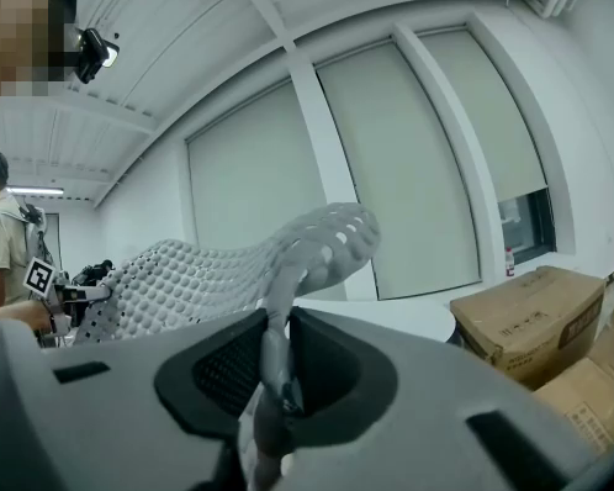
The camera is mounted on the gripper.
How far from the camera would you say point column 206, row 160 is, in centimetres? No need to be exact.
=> I'd say 175 centimetres.
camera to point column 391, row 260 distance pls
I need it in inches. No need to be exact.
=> Around 51 inches.
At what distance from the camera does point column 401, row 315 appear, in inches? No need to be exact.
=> Depth: 41 inches.
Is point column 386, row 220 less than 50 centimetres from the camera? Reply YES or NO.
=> NO.
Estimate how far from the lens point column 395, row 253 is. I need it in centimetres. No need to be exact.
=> Approximately 128 centimetres.
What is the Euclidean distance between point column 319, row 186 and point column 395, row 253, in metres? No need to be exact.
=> Approximately 0.74 metres.
